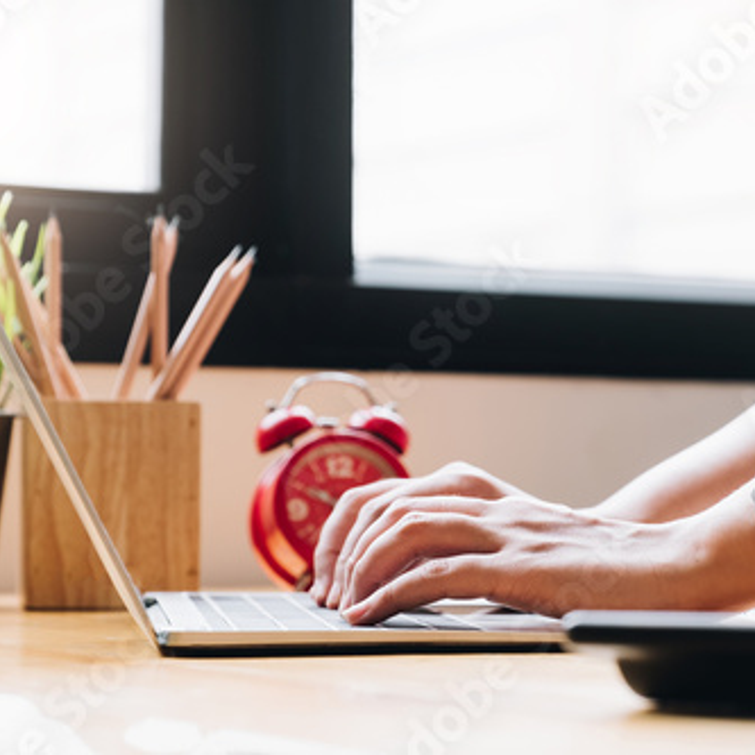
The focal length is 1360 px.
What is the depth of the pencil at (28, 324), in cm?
109.4
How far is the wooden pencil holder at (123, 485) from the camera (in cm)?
110.5
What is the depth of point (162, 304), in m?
1.182
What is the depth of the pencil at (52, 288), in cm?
115.2
